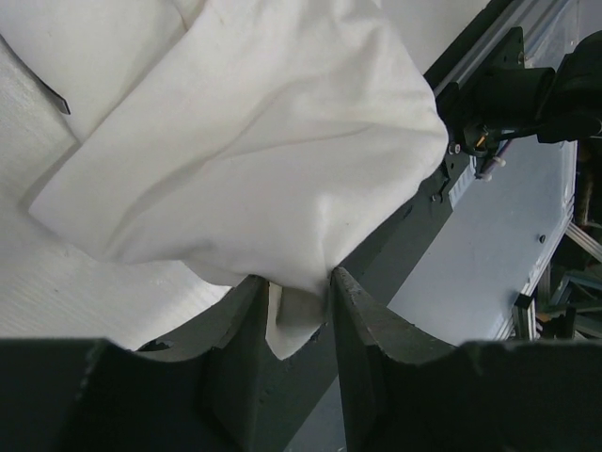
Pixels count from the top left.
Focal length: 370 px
- Would you say pixel [323, 103] lies more than 100 mm from where the camera is? Answer yes or no.
- yes
- Estimate the camera's range to pixel [29, 313]. Use millimetres.
- ~173 mm
- How far off is pixel [196, 300] from whoever took this picture, in millimetres?
- ~233 mm
- i need the depth for pixel [369, 180]
Use millimetres.
- ~174 mm
- What's the camera's distance to pixel [189, 348], in millimetres?
- ~70 mm
- How far away from the viewer does pixel [467, 253] sit, in millimetres?
- ~499 mm
- Is it more than 50 mm from the camera to pixel [92, 367]? Answer yes or no.
- no
